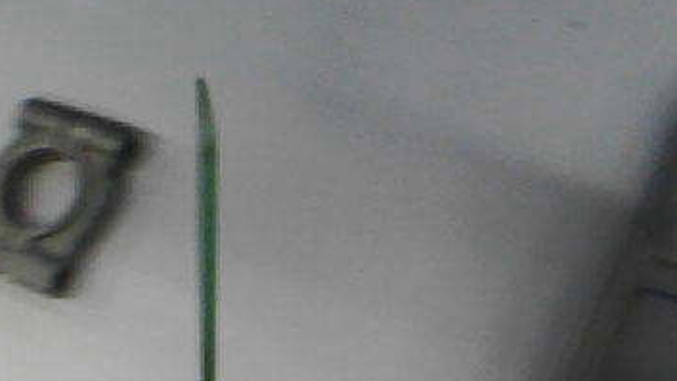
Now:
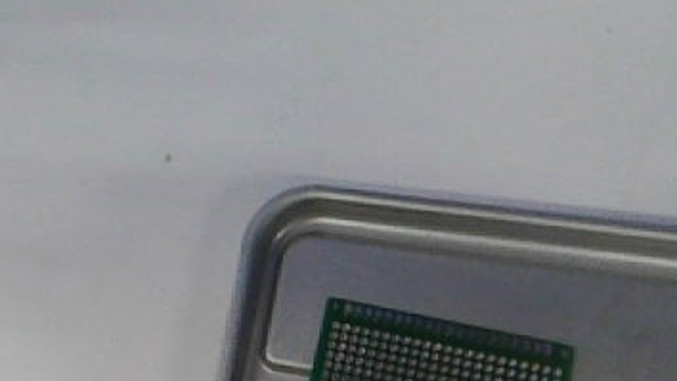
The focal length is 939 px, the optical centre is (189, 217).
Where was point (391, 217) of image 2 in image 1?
out of view
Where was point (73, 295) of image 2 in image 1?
[430, 153]
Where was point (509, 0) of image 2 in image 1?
out of view
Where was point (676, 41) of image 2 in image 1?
out of view
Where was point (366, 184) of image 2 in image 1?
out of view
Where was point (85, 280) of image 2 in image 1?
[446, 139]
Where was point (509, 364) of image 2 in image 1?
out of view
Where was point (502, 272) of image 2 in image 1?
out of view
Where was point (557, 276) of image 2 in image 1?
out of view
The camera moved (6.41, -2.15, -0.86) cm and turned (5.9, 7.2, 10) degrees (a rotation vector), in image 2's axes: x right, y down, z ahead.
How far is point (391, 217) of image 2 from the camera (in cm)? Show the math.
In image 1: out of view, so can't triangulate
Estimated depth: about 24.7 cm
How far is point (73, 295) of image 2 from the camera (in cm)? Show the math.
In image 1: (430, 153)
Lens distortion: small
With the camera's turn undone = (430, 153) rotated by (-5.9, -7.2, -10) degrees = (301, 220)
Parallax in x = 301 - 73 = 228 px
Pixels from centre = 301 - 189 = 112 px
Depth = (focal length * move right - pixels from centre * move ahead) / parallax = (939 * 6.41 - 112 * (-0.86)) / 228 = (6018.99 - (-96.32)) / 228 = 6115.31 / 228 = 26.8 cm
